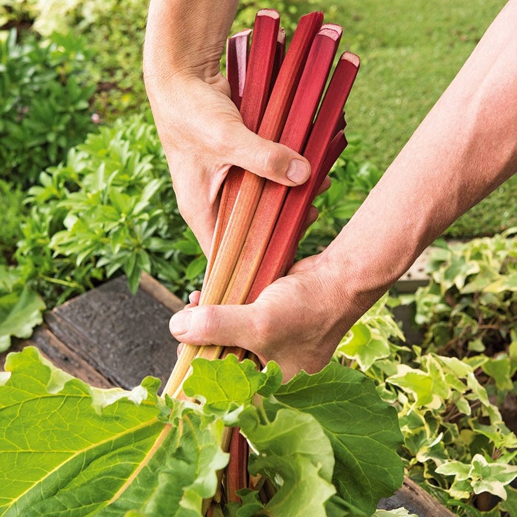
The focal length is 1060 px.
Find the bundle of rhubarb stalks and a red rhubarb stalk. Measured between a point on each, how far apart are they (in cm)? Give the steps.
Bundle of rhubarb stalks: pixel (256, 199), depth ≈ 80.9 cm
Red rhubarb stalk: pixel (249, 178), depth ≈ 80.9 cm
Difference across the image ≈ 1.7 cm
Depth difference = 80.9 − 80.9 = 0.0 cm
Total distance = √(difference across the image² + depth difference²) = √(1.7² + 0.0²) = 1.7 cm
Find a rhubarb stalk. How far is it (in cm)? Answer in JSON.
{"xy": [294, 142], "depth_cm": 81.2}
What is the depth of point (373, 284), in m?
0.756
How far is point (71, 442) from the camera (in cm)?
69.6
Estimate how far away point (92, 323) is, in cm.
104.6
